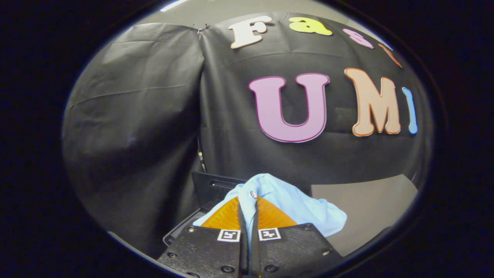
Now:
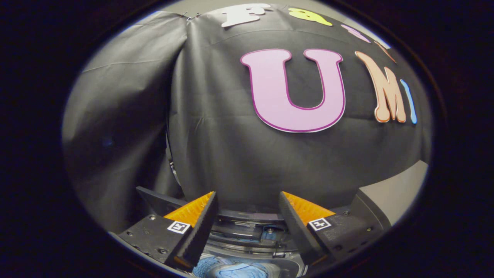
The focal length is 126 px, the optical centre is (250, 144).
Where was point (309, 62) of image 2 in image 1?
[299, 87]
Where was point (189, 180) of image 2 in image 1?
[214, 171]
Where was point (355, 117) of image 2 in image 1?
[336, 131]
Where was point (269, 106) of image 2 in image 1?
[269, 123]
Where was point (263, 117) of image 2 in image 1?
[264, 131]
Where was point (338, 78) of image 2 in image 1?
[322, 101]
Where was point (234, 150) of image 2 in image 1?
[246, 151]
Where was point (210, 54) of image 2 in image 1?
[226, 76]
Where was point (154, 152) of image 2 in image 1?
[189, 152]
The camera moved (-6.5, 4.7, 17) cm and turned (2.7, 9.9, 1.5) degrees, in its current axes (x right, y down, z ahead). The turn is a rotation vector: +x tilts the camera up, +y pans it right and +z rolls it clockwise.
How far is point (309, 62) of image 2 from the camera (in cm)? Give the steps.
Same point in image 1: (299, 87)
Lens distortion: too large to triangulate
Depth ≈ 25.8 cm
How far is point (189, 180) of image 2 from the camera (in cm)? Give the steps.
Same point in image 1: (214, 171)
Lens distortion: too large to triangulate
Depth ≈ 36.7 cm
